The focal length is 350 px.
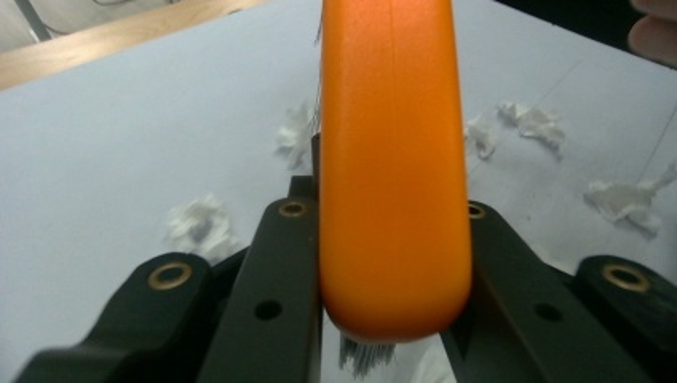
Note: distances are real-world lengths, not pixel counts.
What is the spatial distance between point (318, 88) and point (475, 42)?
19.1 cm

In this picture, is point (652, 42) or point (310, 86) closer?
point (652, 42)

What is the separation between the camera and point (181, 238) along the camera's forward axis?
19.2cm

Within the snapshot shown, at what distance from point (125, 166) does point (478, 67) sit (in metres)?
0.314

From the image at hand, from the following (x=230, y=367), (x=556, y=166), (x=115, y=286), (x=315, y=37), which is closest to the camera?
(x=230, y=367)

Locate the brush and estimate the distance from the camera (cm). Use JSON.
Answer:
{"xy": [391, 168], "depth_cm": 6.7}

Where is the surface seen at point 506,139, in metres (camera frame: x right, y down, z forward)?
(0.133, -0.041, 0.273)

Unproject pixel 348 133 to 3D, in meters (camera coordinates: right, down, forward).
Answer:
(0.002, -0.012, 0.068)

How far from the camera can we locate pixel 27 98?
0.853 ft

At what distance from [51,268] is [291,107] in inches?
7.23

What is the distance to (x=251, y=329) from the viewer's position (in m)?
0.052

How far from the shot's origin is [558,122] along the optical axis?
0.954 feet

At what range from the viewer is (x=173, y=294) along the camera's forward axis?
0.060 metres

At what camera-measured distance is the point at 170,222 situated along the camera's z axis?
0.192 m

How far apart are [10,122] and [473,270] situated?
12.55 inches

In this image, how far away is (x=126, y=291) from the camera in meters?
0.061

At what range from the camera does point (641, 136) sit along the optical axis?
0.946 feet

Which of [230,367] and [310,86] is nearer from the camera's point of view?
[230,367]
